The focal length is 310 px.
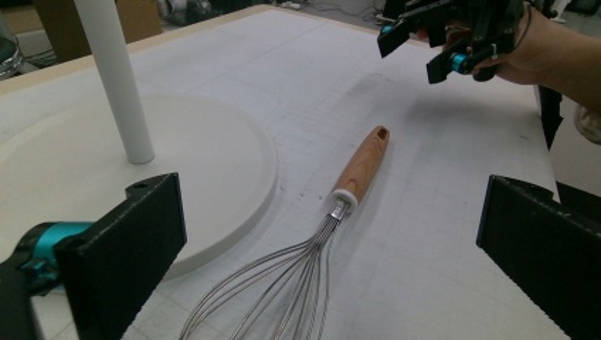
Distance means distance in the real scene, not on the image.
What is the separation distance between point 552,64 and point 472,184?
15.9 cm

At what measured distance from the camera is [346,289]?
18.1 centimetres

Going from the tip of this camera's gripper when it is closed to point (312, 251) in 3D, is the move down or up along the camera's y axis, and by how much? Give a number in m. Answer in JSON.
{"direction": "down", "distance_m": 0.045}

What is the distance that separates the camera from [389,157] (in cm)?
29.0

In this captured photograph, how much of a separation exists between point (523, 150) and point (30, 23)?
282.1 cm

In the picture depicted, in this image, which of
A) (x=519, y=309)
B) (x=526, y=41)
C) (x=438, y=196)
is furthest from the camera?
(x=526, y=41)

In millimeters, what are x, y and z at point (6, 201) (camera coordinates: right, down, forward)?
(-179, 19, 186)

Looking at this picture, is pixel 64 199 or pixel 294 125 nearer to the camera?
pixel 64 199

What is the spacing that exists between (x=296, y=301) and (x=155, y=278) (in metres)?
0.111

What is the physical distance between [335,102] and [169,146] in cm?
19.7

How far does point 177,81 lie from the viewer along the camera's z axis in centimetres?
35.7

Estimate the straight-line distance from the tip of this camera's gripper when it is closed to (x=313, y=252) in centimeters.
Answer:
9.7

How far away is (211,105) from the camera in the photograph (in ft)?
1.003

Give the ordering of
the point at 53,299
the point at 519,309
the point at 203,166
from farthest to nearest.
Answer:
the point at 203,166 > the point at 519,309 > the point at 53,299

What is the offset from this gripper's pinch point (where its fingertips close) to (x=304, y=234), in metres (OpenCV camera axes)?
(-0.007, 0.036, 0.096)

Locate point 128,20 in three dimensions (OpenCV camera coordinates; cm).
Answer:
(-92.9, -80.7, 164.3)

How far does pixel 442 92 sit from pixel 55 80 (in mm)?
469

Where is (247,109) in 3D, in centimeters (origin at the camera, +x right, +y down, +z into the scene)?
(-5.7, -6.4, 32.8)

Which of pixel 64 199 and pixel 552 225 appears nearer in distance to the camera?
pixel 552 225

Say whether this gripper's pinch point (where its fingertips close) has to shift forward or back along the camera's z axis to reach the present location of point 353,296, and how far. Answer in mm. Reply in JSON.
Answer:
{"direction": "forward", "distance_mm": 65}

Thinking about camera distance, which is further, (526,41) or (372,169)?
(526,41)

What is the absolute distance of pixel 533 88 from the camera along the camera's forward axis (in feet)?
1.530

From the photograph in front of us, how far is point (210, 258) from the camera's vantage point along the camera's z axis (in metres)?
0.184

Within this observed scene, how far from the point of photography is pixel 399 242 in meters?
0.213

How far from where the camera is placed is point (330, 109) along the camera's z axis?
350 mm

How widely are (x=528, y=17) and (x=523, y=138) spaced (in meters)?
0.132

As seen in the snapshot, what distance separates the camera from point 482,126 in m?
0.360
